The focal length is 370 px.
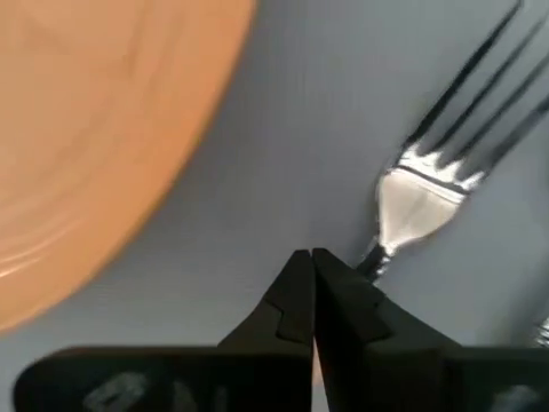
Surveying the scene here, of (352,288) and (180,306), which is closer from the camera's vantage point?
(352,288)

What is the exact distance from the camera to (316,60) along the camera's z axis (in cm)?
10.2

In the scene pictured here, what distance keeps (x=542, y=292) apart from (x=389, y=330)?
6.9 cm

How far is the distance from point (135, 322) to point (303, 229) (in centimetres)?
6.4

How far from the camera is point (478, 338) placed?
107 millimetres

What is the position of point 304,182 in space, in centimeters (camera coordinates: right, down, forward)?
(0.9, -0.7, 10.7)

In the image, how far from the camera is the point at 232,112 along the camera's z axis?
10.8cm

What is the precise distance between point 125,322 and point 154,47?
0.290 ft

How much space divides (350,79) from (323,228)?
42 mm

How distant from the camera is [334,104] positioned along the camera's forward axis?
0.103 m

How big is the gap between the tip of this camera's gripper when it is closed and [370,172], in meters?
0.033

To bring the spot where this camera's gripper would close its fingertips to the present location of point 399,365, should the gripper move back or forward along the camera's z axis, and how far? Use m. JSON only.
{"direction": "back", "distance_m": 0.062}

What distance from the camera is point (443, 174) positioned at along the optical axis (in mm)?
101

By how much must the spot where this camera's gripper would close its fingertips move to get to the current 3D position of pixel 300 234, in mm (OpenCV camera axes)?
(-2, -11, 0)

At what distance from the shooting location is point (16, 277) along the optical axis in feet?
0.410

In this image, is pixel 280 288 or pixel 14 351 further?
pixel 14 351

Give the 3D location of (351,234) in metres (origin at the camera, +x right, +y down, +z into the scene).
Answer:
(0.022, 0.008, 0.107)

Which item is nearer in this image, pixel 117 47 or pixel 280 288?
pixel 280 288

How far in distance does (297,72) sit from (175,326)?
0.087m

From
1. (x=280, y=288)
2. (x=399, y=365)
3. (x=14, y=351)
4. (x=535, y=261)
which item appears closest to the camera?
(x=399, y=365)

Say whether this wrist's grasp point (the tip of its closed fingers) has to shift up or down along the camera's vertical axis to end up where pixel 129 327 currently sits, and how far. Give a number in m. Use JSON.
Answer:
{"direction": "down", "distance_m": 0.022}

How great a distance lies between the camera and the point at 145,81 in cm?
11.4

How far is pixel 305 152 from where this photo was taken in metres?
0.106

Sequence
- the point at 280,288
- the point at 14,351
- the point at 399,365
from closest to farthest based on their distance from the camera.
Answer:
the point at 399,365 < the point at 280,288 < the point at 14,351

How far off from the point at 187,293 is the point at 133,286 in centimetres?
1.8

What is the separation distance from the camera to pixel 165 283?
11.8 centimetres

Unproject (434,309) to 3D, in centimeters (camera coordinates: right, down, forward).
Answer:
(4.6, 3.0, 10.7)
